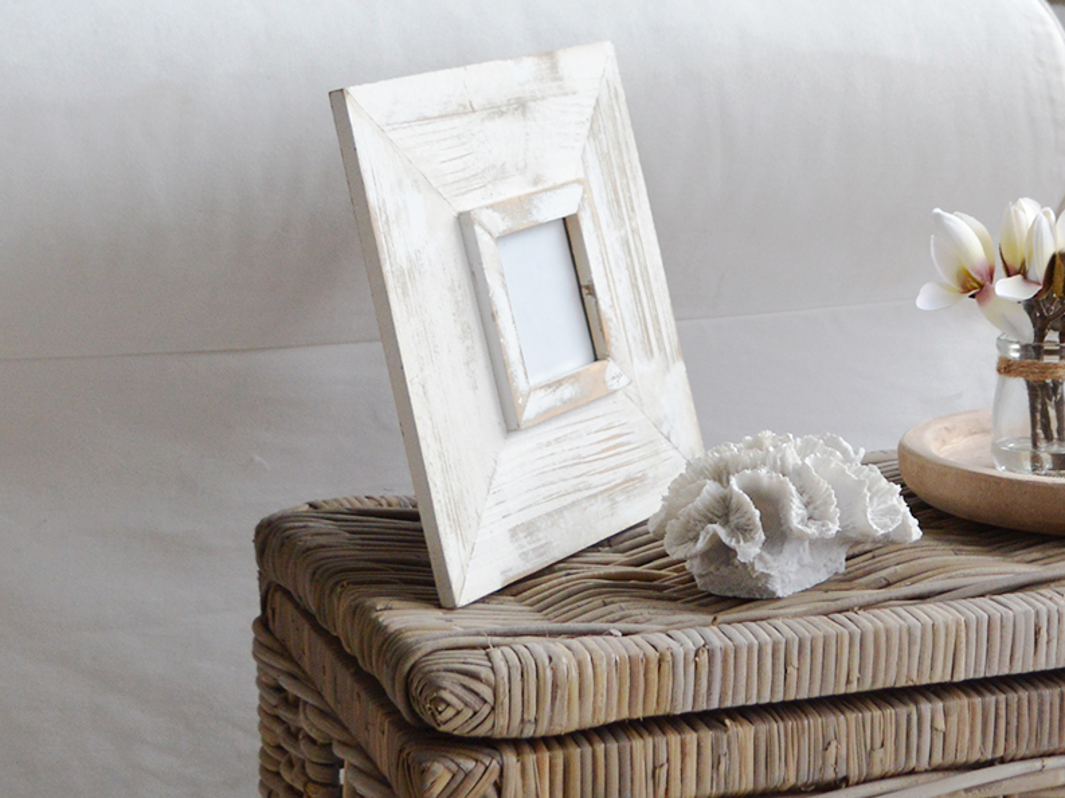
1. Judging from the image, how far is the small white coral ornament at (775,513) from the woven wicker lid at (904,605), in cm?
9.3 centimetres
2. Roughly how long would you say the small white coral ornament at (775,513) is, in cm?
14.8 centimetres
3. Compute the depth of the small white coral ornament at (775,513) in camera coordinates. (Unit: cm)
224.1 centimetres
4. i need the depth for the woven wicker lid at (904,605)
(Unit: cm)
222.8 centimetres
